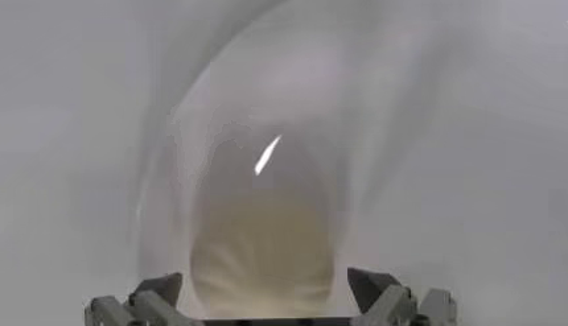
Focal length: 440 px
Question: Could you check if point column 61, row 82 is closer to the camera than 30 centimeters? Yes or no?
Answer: yes

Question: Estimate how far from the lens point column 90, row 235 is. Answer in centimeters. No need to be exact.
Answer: 25 centimeters

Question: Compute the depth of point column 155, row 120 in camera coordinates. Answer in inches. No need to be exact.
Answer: 10 inches

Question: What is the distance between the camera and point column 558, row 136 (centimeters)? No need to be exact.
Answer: 26 centimeters

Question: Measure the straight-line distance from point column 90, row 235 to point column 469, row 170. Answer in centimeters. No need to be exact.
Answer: 23 centimeters

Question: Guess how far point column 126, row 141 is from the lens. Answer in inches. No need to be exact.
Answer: 10 inches

